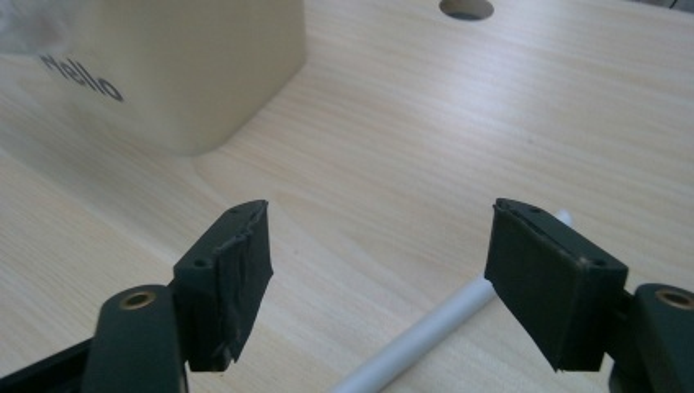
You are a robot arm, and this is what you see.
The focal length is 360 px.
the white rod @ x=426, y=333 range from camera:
0.160 meters
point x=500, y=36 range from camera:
0.297 meters
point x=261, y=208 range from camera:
0.094 meters
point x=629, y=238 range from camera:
0.189 meters
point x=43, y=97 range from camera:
0.264 meters
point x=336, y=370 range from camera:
0.155 meters
